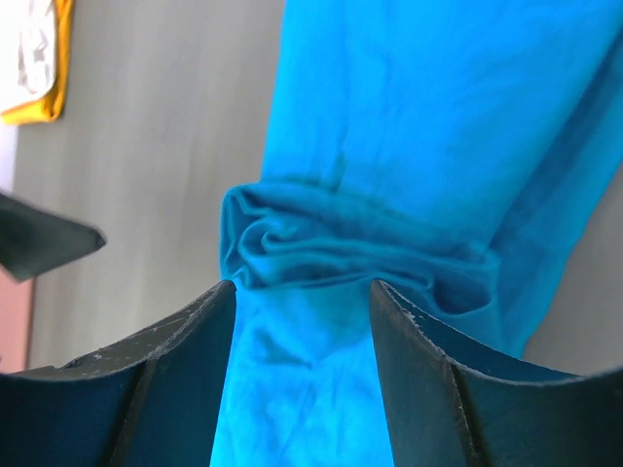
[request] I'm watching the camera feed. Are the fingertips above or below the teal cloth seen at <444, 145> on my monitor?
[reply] Below.
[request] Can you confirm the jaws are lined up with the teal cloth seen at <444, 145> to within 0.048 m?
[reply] No.
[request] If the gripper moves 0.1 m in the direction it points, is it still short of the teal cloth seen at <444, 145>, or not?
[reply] No.
